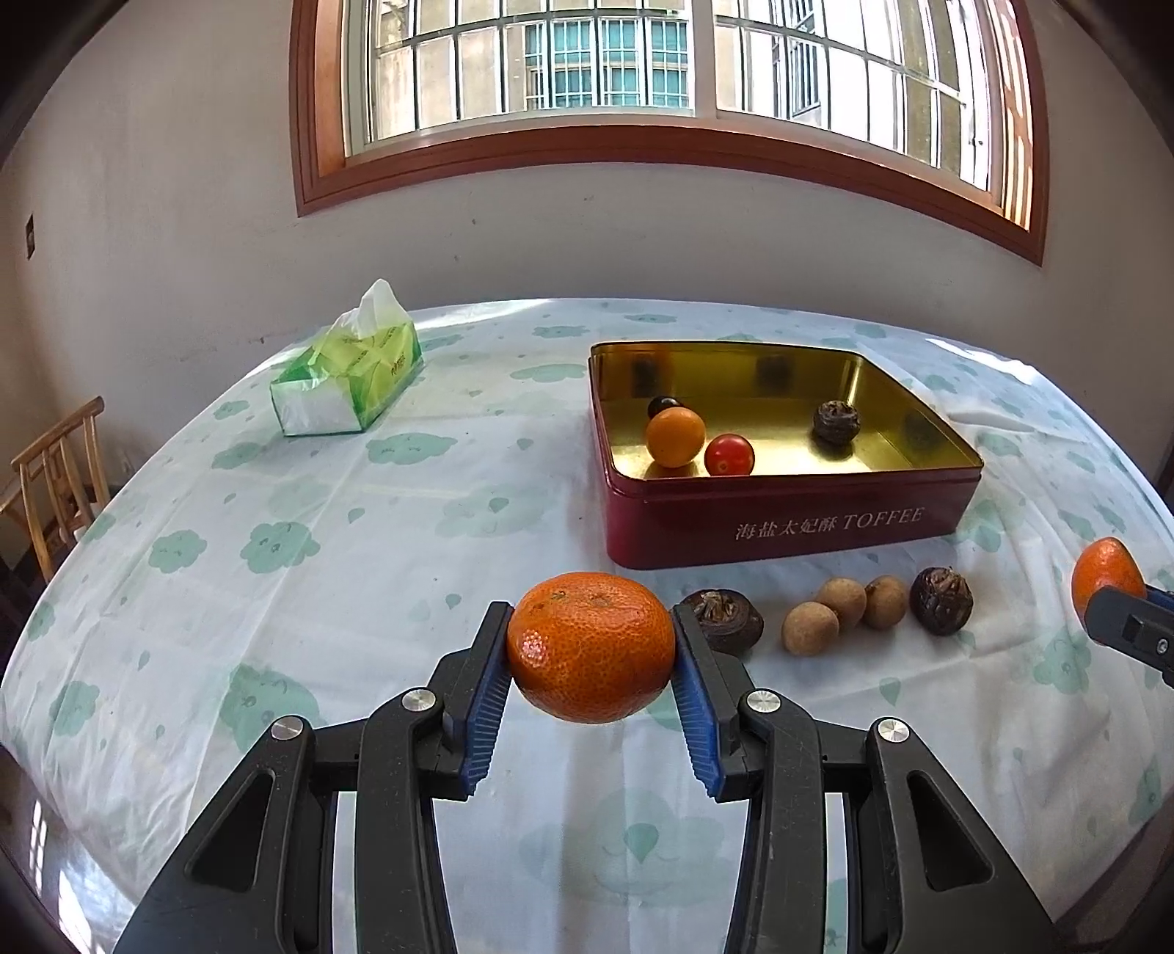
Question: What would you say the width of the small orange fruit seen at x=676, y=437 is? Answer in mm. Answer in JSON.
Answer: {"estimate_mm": 37}

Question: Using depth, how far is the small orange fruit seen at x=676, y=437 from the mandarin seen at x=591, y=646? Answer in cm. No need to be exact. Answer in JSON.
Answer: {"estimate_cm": 19}

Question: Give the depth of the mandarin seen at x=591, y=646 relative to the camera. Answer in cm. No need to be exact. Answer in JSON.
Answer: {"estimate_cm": 9}

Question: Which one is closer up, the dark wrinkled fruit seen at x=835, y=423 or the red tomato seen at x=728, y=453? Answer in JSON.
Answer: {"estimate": "red tomato"}

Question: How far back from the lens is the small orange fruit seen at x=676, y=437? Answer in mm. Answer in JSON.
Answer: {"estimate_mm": 260}

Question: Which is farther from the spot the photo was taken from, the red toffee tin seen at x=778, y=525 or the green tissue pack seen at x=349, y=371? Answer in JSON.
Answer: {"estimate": "green tissue pack"}

